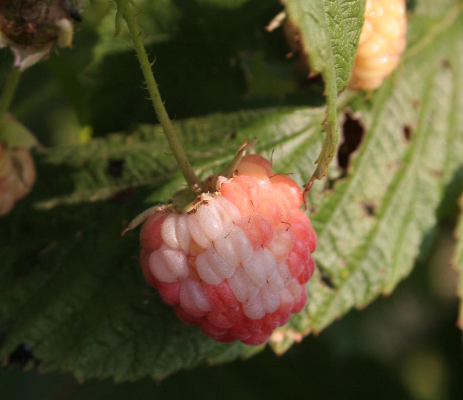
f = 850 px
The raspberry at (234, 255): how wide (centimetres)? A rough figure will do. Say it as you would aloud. Two centimetres
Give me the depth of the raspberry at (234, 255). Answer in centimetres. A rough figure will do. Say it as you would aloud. Nine centimetres
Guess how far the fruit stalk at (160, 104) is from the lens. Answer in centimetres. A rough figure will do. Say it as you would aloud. Nine centimetres
